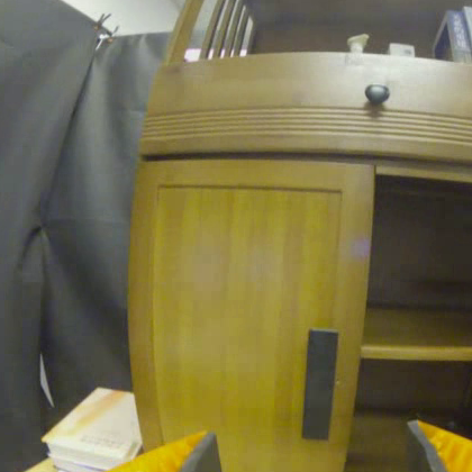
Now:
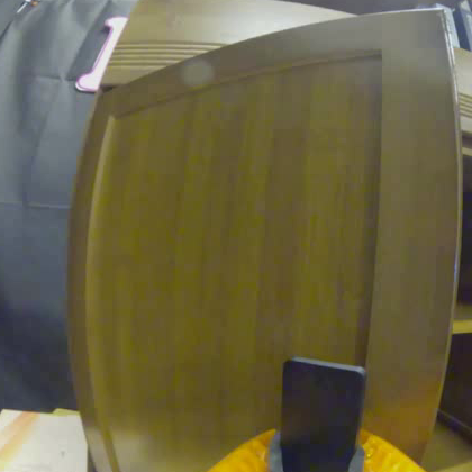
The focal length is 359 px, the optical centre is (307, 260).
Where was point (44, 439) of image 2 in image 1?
[122, 411]
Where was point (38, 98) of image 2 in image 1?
[131, 129]
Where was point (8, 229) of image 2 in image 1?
[115, 243]
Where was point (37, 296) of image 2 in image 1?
hidden
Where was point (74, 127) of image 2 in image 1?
hidden
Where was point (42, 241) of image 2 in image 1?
hidden
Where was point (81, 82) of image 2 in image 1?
hidden
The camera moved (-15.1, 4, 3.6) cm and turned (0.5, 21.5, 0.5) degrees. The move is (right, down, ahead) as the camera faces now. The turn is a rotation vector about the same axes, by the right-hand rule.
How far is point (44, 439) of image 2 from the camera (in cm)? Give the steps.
Same point in image 1: (122, 411)
Lens distortion: too large to triangulate
Depth by eye ≈ 38.2 cm
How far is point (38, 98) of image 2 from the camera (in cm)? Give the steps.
Same point in image 1: (131, 129)
Lens distortion: too large to triangulate
Depth by eye ≈ 66.4 cm
